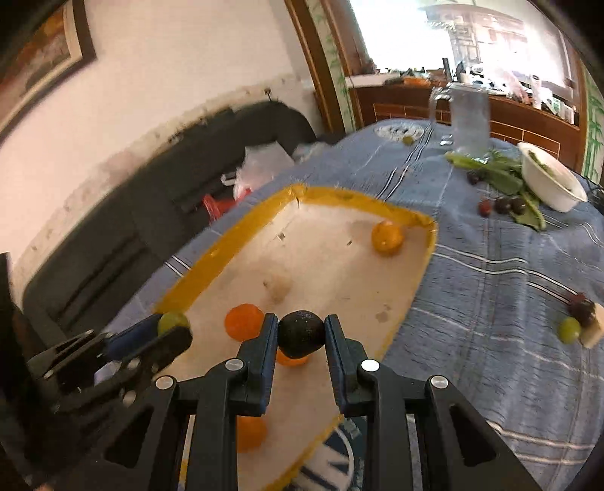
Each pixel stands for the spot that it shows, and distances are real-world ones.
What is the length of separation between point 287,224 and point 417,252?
0.541 feet

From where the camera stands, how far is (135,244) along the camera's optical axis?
76.2cm

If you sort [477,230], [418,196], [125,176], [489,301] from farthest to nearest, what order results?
[125,176] → [418,196] → [477,230] → [489,301]

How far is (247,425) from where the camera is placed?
0.121 metres

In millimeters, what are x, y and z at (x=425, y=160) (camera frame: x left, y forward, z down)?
(-229, 344, -180)

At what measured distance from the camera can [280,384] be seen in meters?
0.163

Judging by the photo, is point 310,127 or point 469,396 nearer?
point 469,396

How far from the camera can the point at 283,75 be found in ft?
3.884

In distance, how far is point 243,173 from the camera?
2.364 ft

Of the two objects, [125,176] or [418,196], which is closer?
[418,196]

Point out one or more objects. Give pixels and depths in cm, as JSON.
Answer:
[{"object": "dark fruit", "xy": [301, 334], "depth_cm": 11.1}]

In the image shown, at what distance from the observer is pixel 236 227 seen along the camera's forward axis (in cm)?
25.1

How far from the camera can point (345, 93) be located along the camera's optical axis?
1.161m

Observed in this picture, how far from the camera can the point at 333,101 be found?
1.232 metres

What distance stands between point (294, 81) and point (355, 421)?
175.3cm

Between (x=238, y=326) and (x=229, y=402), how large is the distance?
5.01 inches

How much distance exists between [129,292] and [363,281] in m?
0.936

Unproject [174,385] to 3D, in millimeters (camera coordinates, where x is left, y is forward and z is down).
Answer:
(43, 63, 43)
